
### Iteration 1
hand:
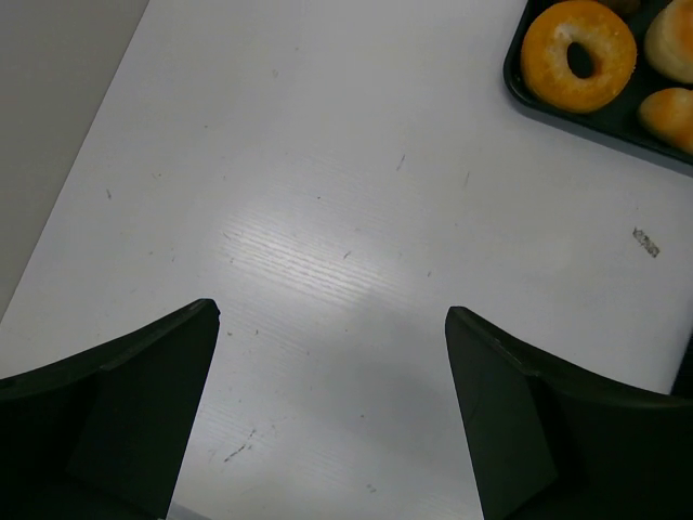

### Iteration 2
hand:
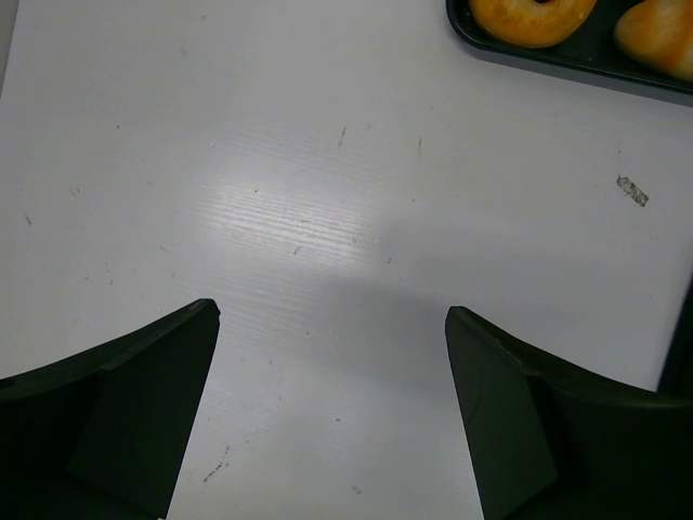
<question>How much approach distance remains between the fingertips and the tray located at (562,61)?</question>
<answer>23.9 cm</answer>
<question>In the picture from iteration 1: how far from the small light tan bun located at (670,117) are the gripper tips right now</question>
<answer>39.6 cm</answer>
